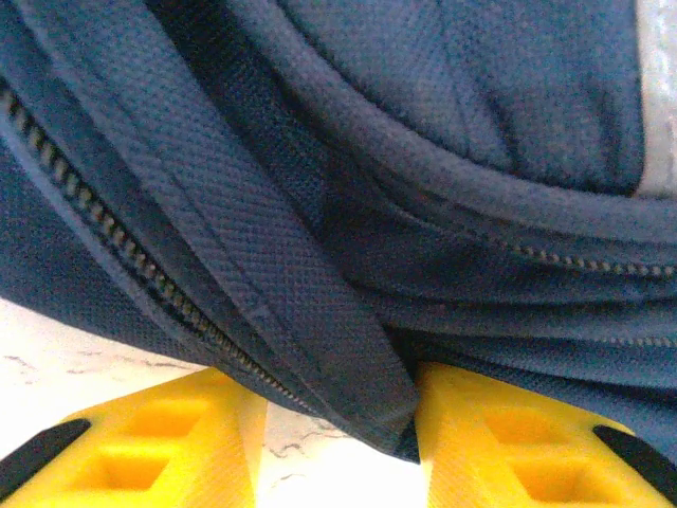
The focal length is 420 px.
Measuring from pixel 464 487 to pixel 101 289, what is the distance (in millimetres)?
69

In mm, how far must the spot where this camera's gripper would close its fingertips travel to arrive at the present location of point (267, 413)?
20

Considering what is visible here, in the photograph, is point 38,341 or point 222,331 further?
point 38,341

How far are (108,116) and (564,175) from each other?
0.07 metres

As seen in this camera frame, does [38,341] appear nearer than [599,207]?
No

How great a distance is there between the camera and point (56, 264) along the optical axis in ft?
0.23

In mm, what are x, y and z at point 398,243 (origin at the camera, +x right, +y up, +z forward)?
(12, 2, 78)

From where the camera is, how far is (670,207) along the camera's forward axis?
63 mm

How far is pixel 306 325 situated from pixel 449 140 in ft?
0.12

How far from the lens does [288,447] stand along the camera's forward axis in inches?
4.07

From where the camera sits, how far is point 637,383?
8.4cm

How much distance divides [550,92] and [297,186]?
0.04m

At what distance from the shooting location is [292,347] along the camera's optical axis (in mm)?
65

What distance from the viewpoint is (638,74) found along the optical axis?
0.06m

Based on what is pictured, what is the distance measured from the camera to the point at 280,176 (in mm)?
73

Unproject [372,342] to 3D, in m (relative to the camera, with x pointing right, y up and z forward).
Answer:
(0.006, -0.016, 0.075)

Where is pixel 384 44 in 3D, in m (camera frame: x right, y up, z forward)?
(0.007, 0.029, 0.058)

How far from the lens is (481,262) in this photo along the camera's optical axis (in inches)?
3.05

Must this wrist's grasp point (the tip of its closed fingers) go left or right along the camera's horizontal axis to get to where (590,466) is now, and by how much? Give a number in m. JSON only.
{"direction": "right", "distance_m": 0.033}

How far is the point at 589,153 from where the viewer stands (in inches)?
2.51

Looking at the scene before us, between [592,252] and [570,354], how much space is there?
0.03 metres

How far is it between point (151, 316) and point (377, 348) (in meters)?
0.04

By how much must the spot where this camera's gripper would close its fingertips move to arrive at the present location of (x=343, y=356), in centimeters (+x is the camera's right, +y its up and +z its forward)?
(0.0, 1.2, -2.4)
